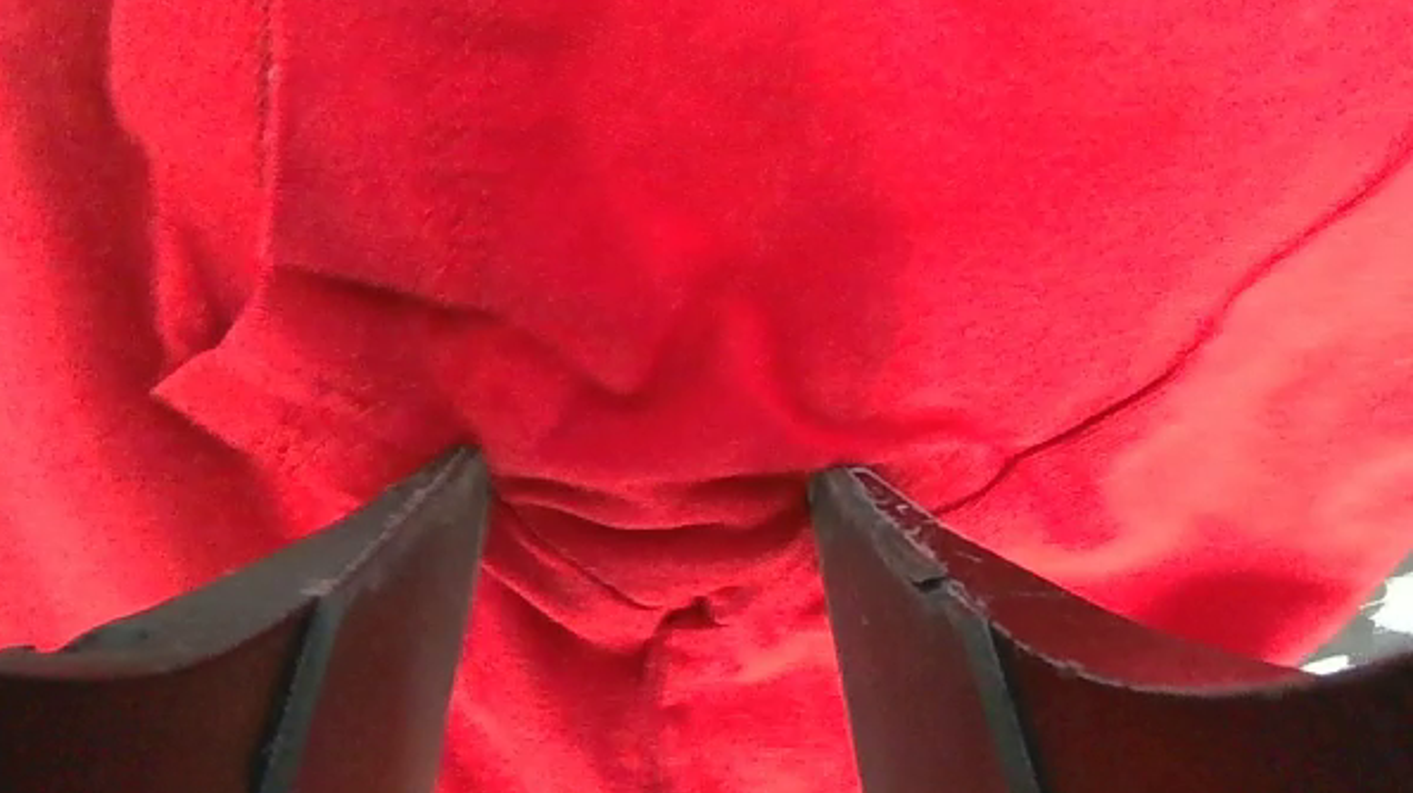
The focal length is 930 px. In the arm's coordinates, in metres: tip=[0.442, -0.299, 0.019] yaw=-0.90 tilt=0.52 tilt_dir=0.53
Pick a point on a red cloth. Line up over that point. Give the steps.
Red cloth: pixel (687, 146)
Where the gripper would land: (644, 477)
Gap right in the picture ≈ 0.004 m
Gap up in the picture ≈ 0.054 m
Picture right, in the arm's axes = (cos(yaw), sin(yaw)) = (cos(-0.90), sin(-0.90)) = (0.622, -0.783)
Picture up, in the arm's axes = (-sin(yaw), cos(yaw)) = (0.783, 0.622)
Move = gap right * picture right + gap up * picture up = 0.004 * (0.622, -0.783) + 0.054 * (0.783, 0.622) = (0.045, 0.030) m
Target = tip + move = (0.442, -0.299) + (0.045, 0.030) = (0.487, -0.269) m
Distance to move = sqrt(0.045^2 + 0.030^2) = 0.054 m
Lined up before the move (within 0.02 m)? 0.054 >= 0.02, so no
